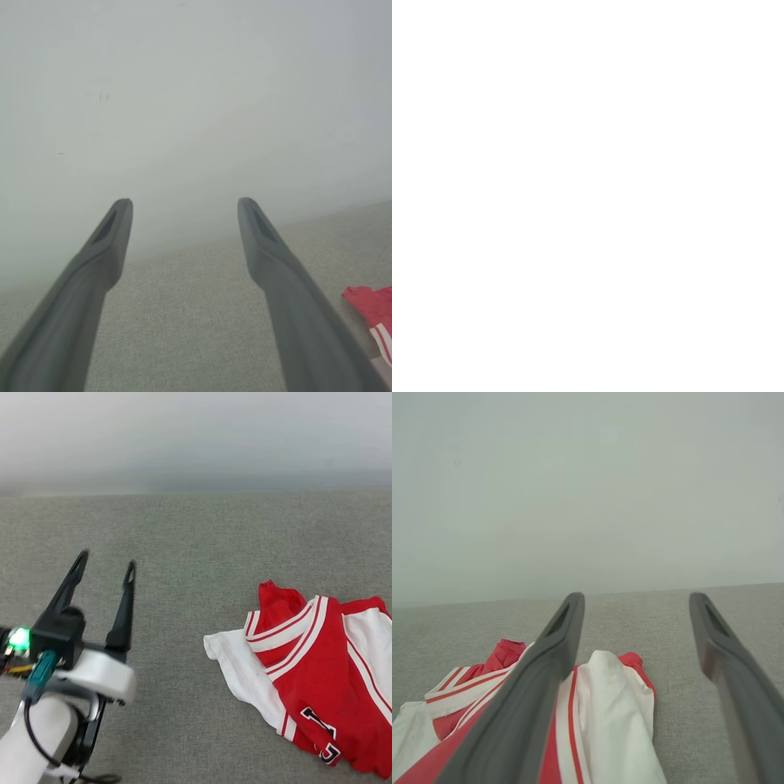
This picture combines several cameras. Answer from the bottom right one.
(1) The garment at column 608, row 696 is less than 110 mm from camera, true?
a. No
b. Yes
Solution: a. No
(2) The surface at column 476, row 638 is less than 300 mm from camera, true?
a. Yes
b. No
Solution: b. No
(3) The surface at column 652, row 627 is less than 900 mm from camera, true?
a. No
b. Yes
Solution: b. Yes
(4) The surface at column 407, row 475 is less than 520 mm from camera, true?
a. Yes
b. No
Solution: b. No
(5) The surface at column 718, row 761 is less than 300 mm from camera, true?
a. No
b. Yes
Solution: b. Yes
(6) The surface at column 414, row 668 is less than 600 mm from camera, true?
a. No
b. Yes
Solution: b. Yes
